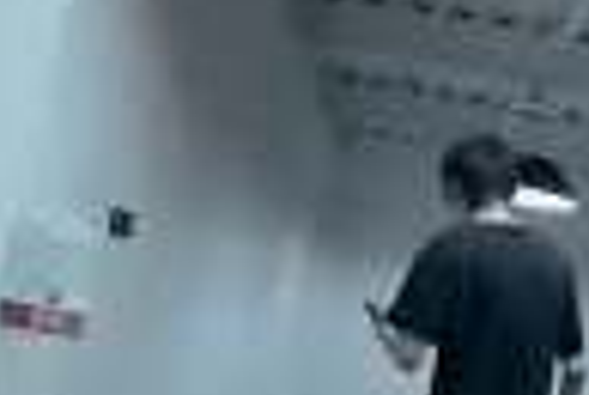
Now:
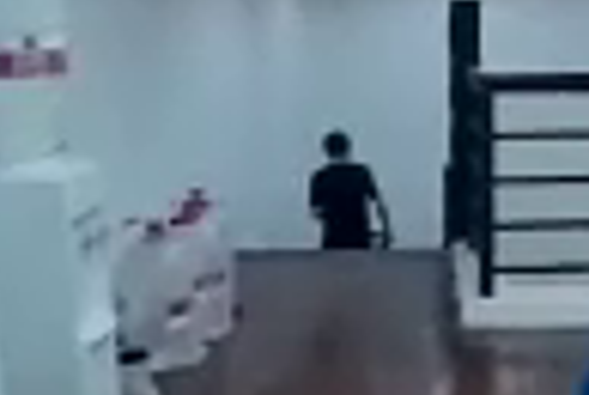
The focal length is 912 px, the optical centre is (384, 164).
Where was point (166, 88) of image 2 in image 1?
[165, 350]
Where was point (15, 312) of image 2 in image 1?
out of view
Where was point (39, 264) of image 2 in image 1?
out of view
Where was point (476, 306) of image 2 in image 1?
out of view
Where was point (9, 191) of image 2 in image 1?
out of view
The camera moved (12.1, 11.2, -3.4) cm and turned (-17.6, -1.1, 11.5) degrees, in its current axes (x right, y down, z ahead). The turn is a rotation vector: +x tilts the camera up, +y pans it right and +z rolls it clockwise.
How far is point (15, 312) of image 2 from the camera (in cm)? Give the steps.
Match in image 1: out of view, so can't triangulate
Estimated depth ≈ 193.6 cm
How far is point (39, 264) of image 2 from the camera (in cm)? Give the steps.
Match in image 1: out of view, so can't triangulate
Estimated depth ≈ 192.6 cm
